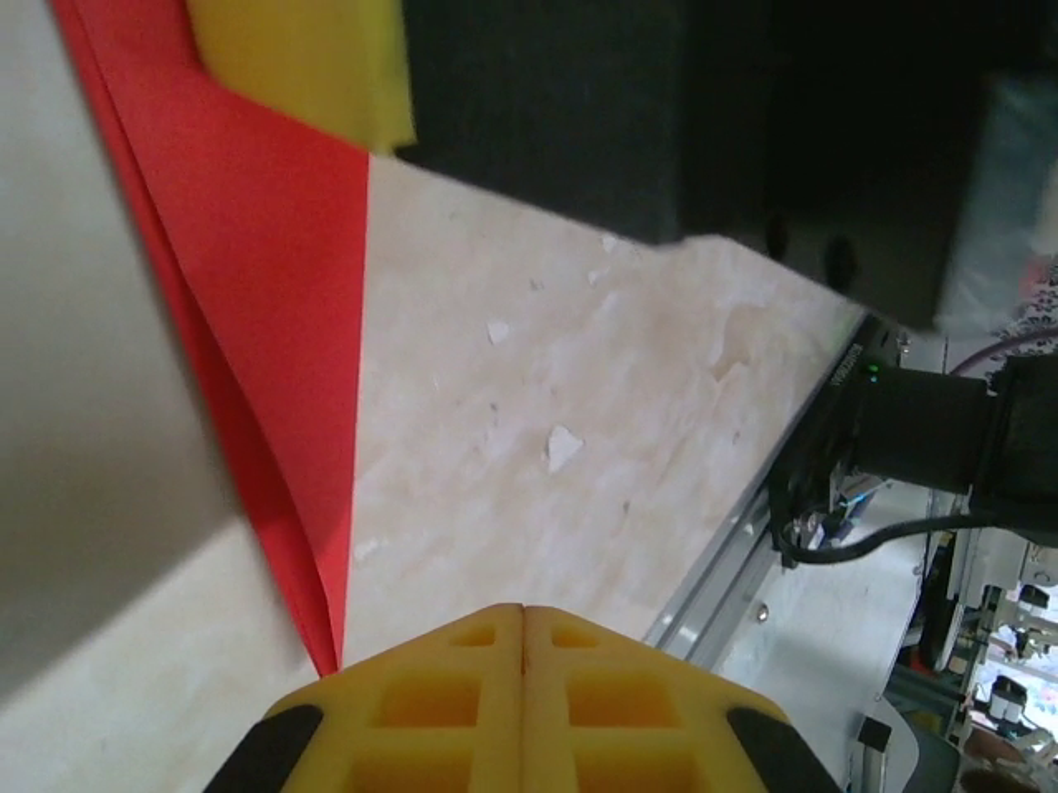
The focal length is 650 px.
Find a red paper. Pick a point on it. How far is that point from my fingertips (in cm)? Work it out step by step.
Where the fingertips would meet: at (523, 639), depth ≈ 9.4 cm
Red paper: at (248, 202), depth ≈ 9.8 cm
Ahead = object depth − fingertip depth = 9.8 − 9.4 = 0.4 cm
Right of the fingertips ≈ -4.2 cm
Down from the fingertips ≈ -6.5 cm
Total distance = √(ahead² + right² + down²) = √(0.4² + (-4.2)² + (-6.5)²) = 7.7 cm
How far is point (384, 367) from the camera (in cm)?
12.6
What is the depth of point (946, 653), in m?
1.54
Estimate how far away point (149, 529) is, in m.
0.10
